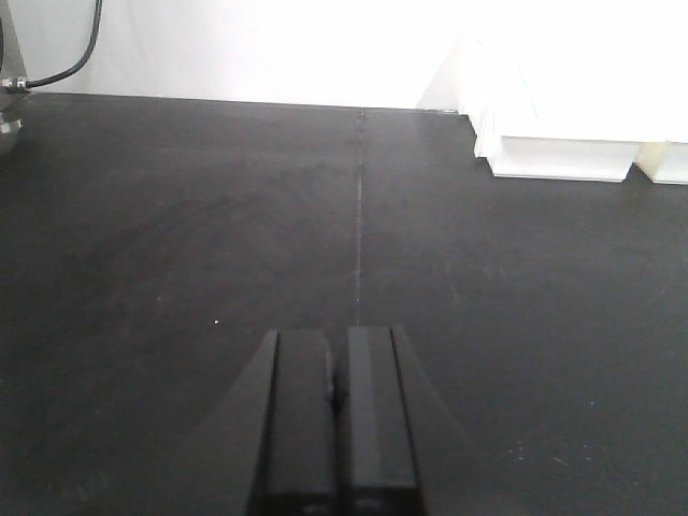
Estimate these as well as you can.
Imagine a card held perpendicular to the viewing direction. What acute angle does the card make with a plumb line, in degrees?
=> Approximately 35°
